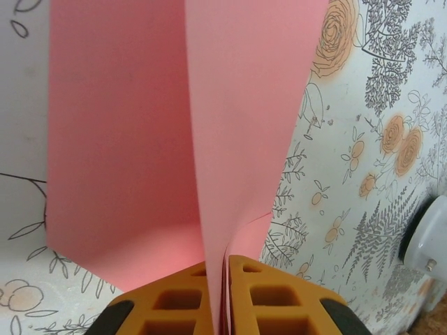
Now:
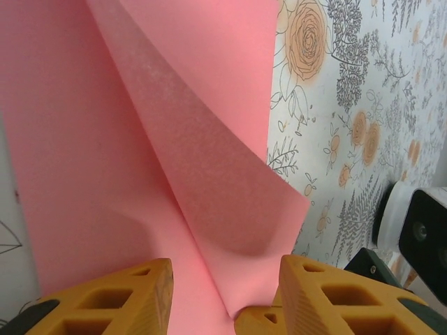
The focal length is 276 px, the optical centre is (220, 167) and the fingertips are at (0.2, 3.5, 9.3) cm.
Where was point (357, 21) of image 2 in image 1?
[403, 7]
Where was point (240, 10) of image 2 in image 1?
out of view
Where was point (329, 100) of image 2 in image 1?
[354, 100]
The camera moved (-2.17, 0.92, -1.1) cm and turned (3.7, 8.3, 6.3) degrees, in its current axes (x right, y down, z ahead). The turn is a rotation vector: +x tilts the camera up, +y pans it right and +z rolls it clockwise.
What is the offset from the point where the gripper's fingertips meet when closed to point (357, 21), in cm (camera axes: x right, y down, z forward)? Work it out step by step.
Match in image 1: (403, 7)
Lens distortion: small
With the camera's turn undone = (403, 7) rotated by (-3.7, -8.3, -6.3) degrees = (330, 26)
Parallax in x = 330 - 357 = -27 px
Pixels from centre = 330 - 220 = 110 px
Depth = (focal length · move right - pixels from centre · move ahead) / parallax = (276 · (-2.17) - 110 · (-1.1)) / (-27) = (-598.92 - (-121)) / (-27) = -477.92 / (-27) = 17.7 cm
Right of the camera ≈ 8.9 cm
Down from the camera ≈ -9.5 cm
Offset = (right, down, depth) - fingertips = (8.9, -9.5, 17.7) - (0.2, 3.5, 9.3) = (8.7, -13.0, 8.4) cm
Between the fingers? no
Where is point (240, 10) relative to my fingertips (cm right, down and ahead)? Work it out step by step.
Match in image 1: out of view, so can't triangulate
Estimated depth ≈ 10.5 cm
Right of the camera = (x - centre x) · depth / focal length = (240 - 220) · 10.5 / 276 = 0.8 cm
Down from the camera = (y - centre y) · depth / focal length = (10 - 167) · 10.5 / 276 = -6.0 cm
Offset = (right, down, depth) - fingertips = (0.8, -6.0, 10.5) - (0.2, 3.5, 9.3) = (0.6, -9.5, 1.2) cm
Between the fingers? no
